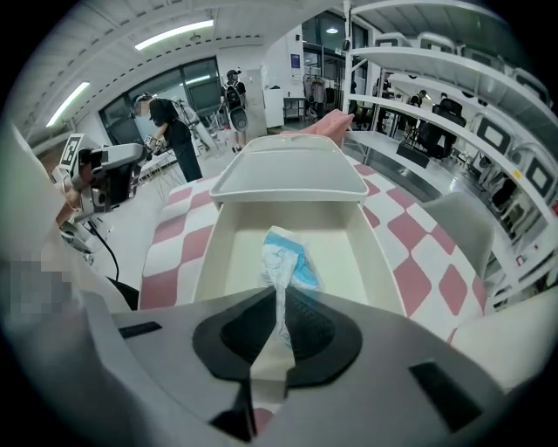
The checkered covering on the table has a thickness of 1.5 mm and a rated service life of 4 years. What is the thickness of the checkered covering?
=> The checkered covering is 1.5 mm thick.
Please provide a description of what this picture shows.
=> A wide-angle view from a gripper shows an open, pale container holding a blue and white plastic-like item on a pink and white checkered surface, with people and white shelving in the workspace beyond.
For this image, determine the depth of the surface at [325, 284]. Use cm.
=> about 14.2 cm
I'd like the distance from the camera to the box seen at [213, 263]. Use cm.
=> about 12.5 cm
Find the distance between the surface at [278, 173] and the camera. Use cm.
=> about 18.1 cm
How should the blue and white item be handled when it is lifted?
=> It should be gripped gently, as it appears soft and could crumple or tear.
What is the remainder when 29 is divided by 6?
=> The remainder is 5.
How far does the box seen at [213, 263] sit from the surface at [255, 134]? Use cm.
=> about 417.9 cm
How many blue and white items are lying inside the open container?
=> There is one such item inside the container.
